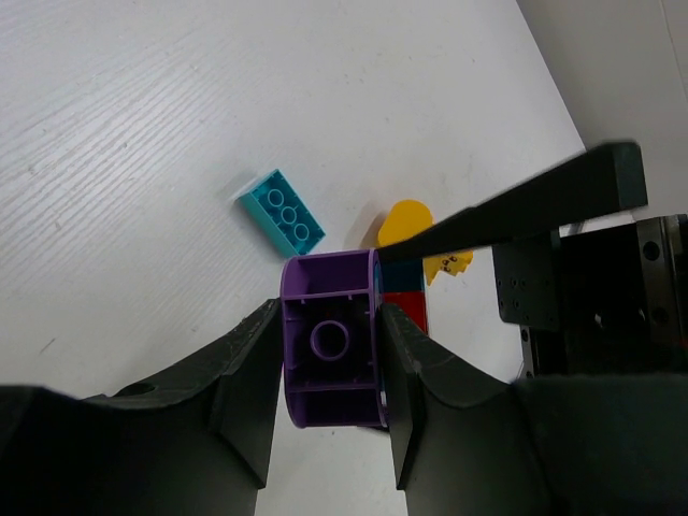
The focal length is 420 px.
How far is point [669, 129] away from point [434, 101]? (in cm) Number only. 48.1
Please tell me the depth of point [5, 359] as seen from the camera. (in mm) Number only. 220
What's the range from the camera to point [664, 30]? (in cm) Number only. 58.9
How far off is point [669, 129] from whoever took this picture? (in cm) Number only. 68.1
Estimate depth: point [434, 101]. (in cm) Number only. 46.8
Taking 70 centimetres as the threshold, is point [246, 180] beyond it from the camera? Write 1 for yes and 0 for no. 0
